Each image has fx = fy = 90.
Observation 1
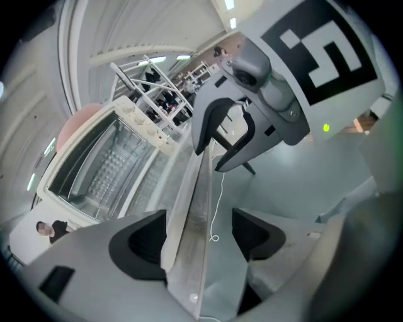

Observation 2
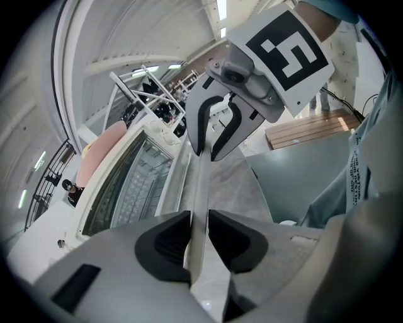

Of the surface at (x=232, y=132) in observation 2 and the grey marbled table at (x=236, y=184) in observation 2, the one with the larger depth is the grey marbled table at (x=236, y=184) in observation 2.
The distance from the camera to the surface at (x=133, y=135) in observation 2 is 234 millimetres.
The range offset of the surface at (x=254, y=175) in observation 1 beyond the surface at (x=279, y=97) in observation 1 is 735 millimetres.
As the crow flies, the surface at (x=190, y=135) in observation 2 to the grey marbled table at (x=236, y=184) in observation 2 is 189 millimetres.
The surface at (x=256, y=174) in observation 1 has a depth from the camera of 794 millimetres.
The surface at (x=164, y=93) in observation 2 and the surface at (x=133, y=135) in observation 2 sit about 1398 millimetres from each other.
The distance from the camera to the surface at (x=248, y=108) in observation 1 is 97 millimetres.
